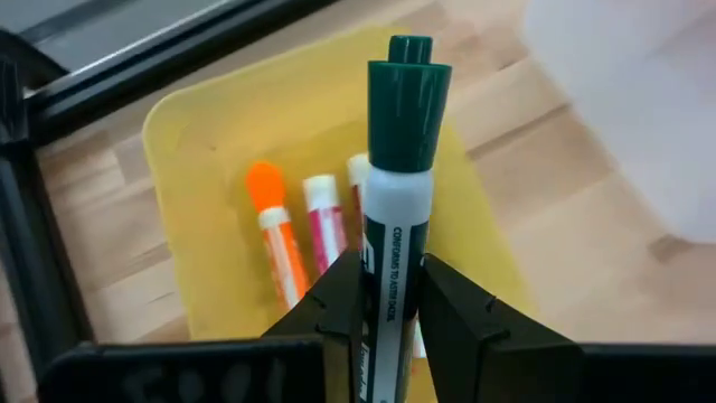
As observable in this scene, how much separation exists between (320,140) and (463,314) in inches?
6.51

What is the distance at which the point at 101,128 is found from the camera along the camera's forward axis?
9.01 inches

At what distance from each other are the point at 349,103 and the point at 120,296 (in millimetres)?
174

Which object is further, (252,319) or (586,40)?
(586,40)

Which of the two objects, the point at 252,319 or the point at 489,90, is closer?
the point at 252,319

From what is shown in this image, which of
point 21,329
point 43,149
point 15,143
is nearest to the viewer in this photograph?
point 21,329

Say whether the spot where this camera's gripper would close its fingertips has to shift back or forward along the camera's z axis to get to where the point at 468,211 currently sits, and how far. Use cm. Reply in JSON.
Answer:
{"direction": "forward", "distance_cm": 9.4}

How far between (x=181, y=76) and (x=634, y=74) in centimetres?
28.1

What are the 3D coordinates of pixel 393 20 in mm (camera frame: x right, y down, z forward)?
(21, -118, 232)

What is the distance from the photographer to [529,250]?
0.197m

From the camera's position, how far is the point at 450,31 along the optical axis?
228mm

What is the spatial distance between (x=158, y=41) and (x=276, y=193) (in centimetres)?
12.9

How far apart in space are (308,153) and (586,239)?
0.163 m

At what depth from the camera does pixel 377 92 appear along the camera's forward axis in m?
0.072

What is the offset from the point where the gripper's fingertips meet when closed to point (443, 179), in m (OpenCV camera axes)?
(0.037, -0.033, 0.098)

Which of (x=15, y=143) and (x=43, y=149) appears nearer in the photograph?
(x=15, y=143)

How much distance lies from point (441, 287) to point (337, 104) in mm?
164

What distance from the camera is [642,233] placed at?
196 mm

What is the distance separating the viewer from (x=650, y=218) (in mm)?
198

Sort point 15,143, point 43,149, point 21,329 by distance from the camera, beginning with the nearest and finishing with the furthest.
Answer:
point 21,329 < point 15,143 < point 43,149

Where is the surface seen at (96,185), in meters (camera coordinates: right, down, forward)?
(-0.163, -0.012, 0.221)

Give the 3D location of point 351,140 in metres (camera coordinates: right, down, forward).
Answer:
(-0.005, -0.038, 0.216)

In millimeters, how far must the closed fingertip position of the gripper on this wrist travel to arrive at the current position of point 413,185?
39

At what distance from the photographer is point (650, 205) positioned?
0.199 meters

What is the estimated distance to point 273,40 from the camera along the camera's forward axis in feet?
0.761

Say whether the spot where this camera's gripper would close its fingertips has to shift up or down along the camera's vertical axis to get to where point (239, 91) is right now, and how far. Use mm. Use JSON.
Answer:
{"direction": "up", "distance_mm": 72}

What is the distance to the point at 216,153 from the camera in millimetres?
199
